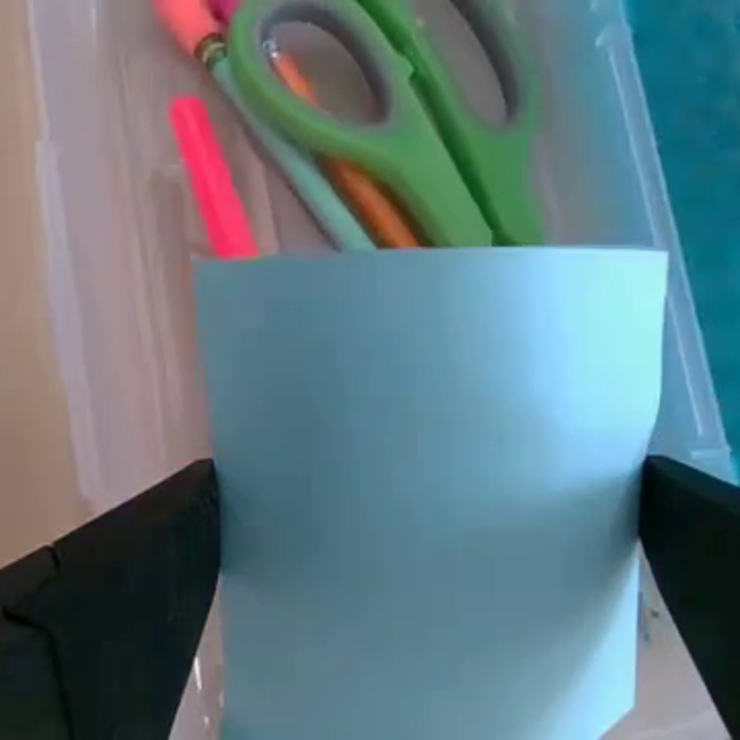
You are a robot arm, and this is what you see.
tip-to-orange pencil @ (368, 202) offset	left by 1.3 cm, up by 3.7 cm and forward by 7.7 cm
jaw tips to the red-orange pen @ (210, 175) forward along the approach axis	8.0 cm
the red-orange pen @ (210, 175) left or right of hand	left
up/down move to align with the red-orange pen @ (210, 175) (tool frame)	up by 4.3 cm
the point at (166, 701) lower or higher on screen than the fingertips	lower
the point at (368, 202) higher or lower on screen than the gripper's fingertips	higher
